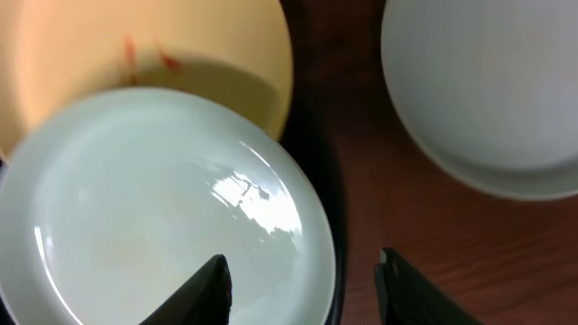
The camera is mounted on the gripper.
- Let me know how far beyond the spot at (x=218, y=265) the spot at (x=293, y=35) sits along the viewing direction. Give it in inches. Answer in a sentence.
- The spot at (x=293, y=35) sits 5 inches further back.
- Where along the depth axis is the spot at (x=375, y=155), counting from the camera? Give it in inches. Answer in a sentence.
- I'd say 8 inches.
- the depth at the spot at (x=467, y=200)? Give it in inches. Tell me briefly.
- Close to 8 inches.
- the depth at the spot at (x=166, y=129)? Give it in inches. Tell me briefly.
- Maybe 7 inches.
- Along the viewing direction, how far away is the spot at (x=355, y=52)? Give it in inches. Answer in a sentence.
- The camera is 8 inches from the spot at (x=355, y=52).
- How far is the spot at (x=3, y=144) from me, looking through this camera? Give it in inches. Answer in a sentence.
- The camera is 8 inches from the spot at (x=3, y=144).
- Q: distance between the spot at (x=166, y=129) and the spot at (x=355, y=52)? Give it in inches. Answer in a sentence.
- The distance is about 5 inches.
- So how far is the spot at (x=218, y=265) from the spot at (x=375, y=155)? Give it in inches. Tell me briefly.
- Close to 6 inches.
